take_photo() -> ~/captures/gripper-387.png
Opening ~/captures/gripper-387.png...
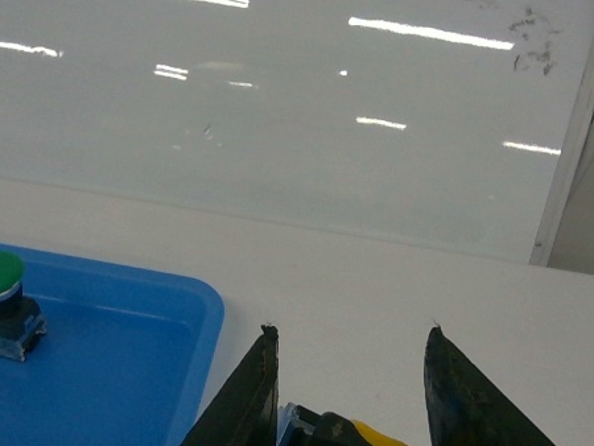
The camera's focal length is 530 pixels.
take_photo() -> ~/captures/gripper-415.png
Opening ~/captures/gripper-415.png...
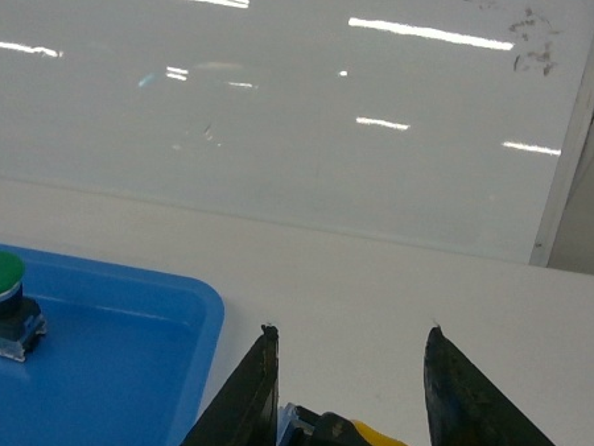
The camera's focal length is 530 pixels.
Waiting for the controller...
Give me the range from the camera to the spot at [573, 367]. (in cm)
Approximately 44.8 cm
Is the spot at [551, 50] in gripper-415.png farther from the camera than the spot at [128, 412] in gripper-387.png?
Yes
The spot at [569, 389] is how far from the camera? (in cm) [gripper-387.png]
Approximately 42.7 cm
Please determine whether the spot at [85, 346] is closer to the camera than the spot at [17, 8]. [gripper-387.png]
Yes
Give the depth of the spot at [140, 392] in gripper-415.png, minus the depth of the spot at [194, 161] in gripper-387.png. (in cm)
-17.9 cm
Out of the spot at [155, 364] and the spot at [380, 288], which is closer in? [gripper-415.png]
The spot at [155, 364]
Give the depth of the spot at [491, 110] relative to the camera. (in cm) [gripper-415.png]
Approximately 52.9 cm
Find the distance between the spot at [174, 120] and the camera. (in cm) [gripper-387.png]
Approximately 53.7 cm
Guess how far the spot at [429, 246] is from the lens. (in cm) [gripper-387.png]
Approximately 56.1 cm
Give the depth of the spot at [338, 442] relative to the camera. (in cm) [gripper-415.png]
Approximately 9.1 cm
